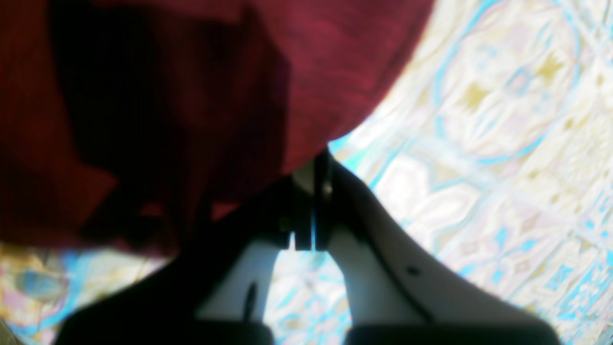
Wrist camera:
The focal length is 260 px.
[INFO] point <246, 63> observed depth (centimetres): 9.7
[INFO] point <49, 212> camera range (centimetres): 9.9
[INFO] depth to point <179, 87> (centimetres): 9.5
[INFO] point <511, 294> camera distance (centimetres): 19.3
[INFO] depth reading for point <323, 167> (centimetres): 9.3
